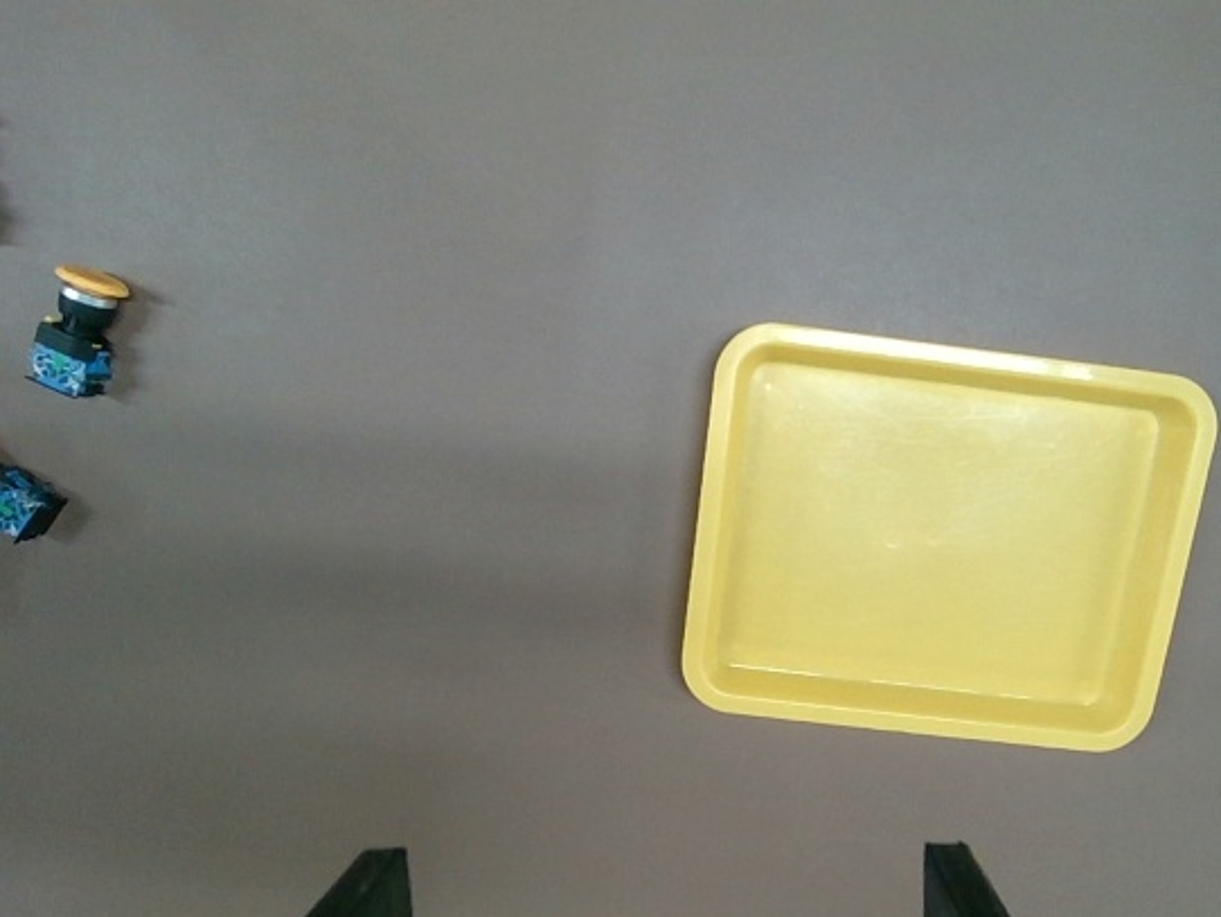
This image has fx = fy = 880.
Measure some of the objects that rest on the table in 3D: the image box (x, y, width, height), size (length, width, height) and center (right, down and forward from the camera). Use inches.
1. yellow plastic tray: [683, 324, 533, 426], [13.0, 10.3, 1.0], [8.8, 2.3, 22.4] in

